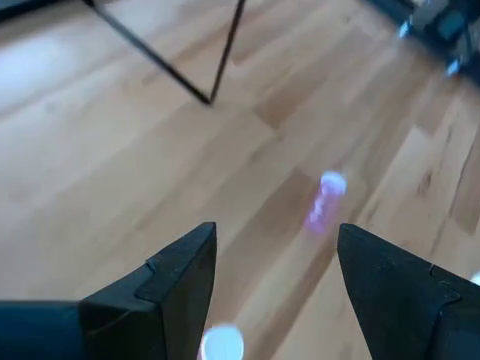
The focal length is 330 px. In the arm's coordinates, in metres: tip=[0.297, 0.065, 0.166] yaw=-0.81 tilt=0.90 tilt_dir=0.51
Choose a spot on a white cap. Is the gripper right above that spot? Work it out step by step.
White cap: pixel (222, 341)
Spot straight below the gripper: (200, 311)
Error right in the image ≈ 0.006 m
Error up in the image ≈ -0.025 m
Image right, in the arm's axes = (cos(yaw), sin(yaw)) = (cos(-0.81), sin(-0.81)) = (0.689, -0.724)
Image up, in the arm's axes = (-sin(yaw), cos(yaw)) = (0.724, 0.689)
Move = error right × image right + error up × image up = 0.006 × (0.689, -0.724) + (-0.025) × (0.724, 0.689) = (-0.014, -0.022) m
Target = tip + move = (0.297, 0.065) + (-0.014, -0.022) = (0.283, 0.043) m
Length of the move = √((-0.014)² + (-0.022)²) = 0.026 m
Lined up (within 0.02 m)? 0.026 ≥ 0.02, so no
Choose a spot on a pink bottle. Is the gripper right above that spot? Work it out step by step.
Pink bottle: pixel (333, 186)
Spot straight below the gripper: (200, 311)
Error right in the image ≈ 0.127 m
Error up in the image ≈ 0.128 m
Image right, in the arm's axes = (cos(yaw), sin(yaw)) = (cos(-0.81), sin(-0.81)) = (0.689, -0.724)
Image up, in the arm's axes = (-sin(yaw), cos(yaw)) = (0.724, 0.689)
Move = error right × image right + error up × image up = 0.127 × (0.689, -0.724) + 0.128 × (0.724, 0.689) = (0.180, -0.004) m
Target = tip + move = (0.297, 0.065) + (0.180, -0.004) = (0.477, 0.061) m
Length of the move = √(0.180² + (-0.004)²) = 0.180 m
Lined up (within 0.02 m)? 0.180 ≥ 0.02, so no
